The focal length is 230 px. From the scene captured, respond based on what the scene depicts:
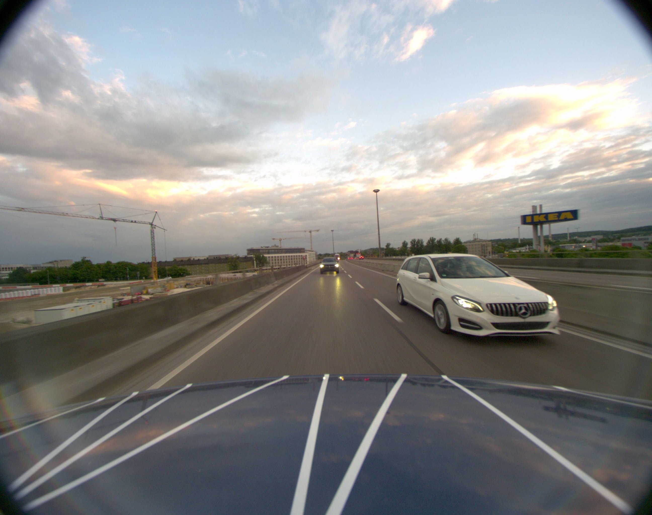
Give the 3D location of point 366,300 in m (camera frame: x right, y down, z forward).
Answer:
(1.50, 1.52, 8.72)

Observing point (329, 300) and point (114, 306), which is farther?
point (114, 306)

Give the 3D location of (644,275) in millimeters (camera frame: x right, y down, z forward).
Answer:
(14588, 697, 10541)

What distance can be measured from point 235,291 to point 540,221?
317 feet

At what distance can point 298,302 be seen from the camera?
8817 millimetres

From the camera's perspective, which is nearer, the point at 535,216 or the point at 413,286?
the point at 413,286

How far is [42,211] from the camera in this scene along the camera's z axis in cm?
7331

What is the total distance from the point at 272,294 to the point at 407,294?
6.33 metres

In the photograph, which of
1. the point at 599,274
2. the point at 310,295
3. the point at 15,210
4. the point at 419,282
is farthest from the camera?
the point at 15,210

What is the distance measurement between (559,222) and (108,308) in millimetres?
130843

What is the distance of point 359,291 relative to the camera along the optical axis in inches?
425

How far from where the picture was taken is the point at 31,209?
71.6 meters

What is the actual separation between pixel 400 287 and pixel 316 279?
1122cm

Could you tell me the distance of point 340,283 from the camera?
48.7ft

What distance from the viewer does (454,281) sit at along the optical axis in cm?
566

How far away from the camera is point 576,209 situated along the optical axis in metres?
68.3

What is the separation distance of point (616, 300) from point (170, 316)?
907 centimetres

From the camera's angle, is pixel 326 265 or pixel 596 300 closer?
pixel 596 300

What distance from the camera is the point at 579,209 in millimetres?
67963

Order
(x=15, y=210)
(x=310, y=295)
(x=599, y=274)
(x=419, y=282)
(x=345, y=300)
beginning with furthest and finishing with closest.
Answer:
(x=15, y=210) > (x=599, y=274) > (x=310, y=295) > (x=345, y=300) > (x=419, y=282)

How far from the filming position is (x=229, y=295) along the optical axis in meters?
7.61

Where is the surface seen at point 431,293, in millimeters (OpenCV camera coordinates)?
(2398, 778, 5292)

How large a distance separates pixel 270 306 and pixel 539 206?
3879 inches
